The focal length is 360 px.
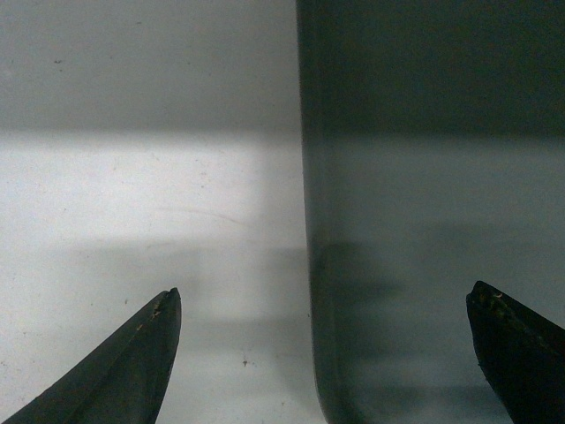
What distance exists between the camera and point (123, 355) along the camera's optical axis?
2.86 inches

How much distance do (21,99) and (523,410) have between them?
0.20m

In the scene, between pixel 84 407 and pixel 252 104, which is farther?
pixel 252 104

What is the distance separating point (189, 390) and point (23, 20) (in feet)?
0.55

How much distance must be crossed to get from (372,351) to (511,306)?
1.77 inches

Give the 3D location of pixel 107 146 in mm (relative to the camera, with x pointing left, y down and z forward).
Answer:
(71, -30, 140)

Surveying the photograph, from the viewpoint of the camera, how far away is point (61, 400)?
0.06 meters

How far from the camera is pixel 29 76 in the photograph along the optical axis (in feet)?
0.49

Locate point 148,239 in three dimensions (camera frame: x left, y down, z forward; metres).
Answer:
(0.051, 0.007, 0.131)

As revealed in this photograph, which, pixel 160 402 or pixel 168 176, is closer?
pixel 160 402

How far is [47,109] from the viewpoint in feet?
0.47

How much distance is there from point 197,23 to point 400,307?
14.4 cm

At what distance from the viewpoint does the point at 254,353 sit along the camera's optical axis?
4.91 inches

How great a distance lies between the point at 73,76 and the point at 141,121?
37 mm

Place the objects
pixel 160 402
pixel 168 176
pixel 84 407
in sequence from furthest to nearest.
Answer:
pixel 168 176 > pixel 160 402 > pixel 84 407

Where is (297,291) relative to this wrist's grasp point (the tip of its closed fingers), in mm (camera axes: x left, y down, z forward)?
(5, 3, 30)

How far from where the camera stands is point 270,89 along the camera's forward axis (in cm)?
15.1

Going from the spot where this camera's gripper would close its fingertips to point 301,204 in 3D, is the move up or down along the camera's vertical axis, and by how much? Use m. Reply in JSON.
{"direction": "up", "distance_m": 0.029}

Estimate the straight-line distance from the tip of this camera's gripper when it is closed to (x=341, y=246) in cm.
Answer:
2.7

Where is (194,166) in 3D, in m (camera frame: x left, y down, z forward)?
(0.036, -0.021, 0.140)

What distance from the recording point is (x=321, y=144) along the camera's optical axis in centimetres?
12.9

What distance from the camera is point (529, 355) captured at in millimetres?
77

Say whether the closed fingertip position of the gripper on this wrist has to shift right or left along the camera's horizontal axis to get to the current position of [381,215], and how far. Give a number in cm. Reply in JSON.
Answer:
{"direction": "right", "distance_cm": 2.5}

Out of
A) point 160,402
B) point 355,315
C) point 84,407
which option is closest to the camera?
point 84,407

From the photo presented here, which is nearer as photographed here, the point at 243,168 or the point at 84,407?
the point at 84,407

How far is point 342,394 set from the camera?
11.0 cm

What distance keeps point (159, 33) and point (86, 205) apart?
0.08m
